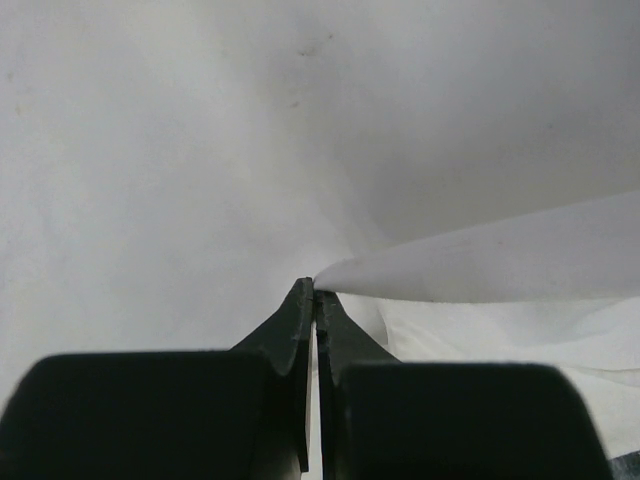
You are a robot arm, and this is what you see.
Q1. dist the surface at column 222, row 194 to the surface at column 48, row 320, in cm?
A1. 15.0 cm

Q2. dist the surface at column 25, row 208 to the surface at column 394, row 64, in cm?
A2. 22.5 cm

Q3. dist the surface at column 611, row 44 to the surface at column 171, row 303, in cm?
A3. 25.1 cm

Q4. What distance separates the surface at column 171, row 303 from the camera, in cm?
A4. 22.9 cm

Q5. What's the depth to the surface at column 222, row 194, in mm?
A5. 208 mm

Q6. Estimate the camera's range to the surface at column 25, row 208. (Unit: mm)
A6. 230 mm

